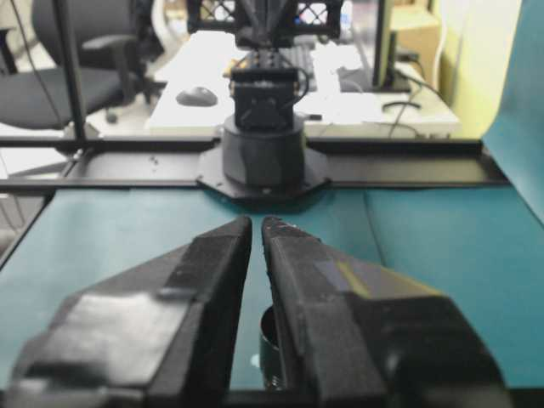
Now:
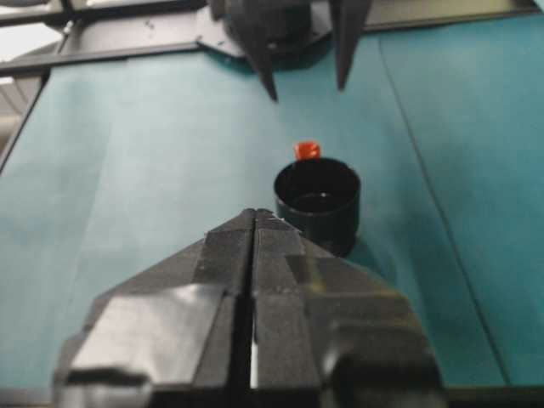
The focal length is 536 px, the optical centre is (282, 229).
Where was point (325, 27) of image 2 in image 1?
[316, 180]
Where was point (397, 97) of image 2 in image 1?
[380, 248]
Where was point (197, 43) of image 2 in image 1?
[197, 182]
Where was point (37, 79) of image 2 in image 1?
[40, 198]
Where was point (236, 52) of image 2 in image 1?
[233, 193]
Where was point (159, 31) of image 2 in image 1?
[162, 168]
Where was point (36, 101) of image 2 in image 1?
[37, 218]
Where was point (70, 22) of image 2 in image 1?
[80, 150]
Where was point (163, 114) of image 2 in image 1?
[158, 243]
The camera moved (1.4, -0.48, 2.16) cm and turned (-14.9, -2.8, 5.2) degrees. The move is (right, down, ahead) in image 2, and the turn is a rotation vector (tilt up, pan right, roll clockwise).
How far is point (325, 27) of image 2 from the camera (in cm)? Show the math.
Same point in image 1: (316, 180)
Lens distortion: small
Corrected for the turn = (316, 180) rotated by (14.9, 2.8, -5.2) degrees = (334, 28)
Disparity in x = 334 - 325 = 9 px, too small to triangulate
Depth by eye ≈ 74.9 cm
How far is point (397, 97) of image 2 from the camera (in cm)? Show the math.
Same point in image 1: (380, 248)
Lens distortion: small
Corrected for the turn = (380, 248) rotated by (14.9, 2.8, -5.2) degrees = (405, 95)
Disparity in x = 405 - 397 = 8 px, too small to triangulate
Depth by eye ≈ 63.6 cm
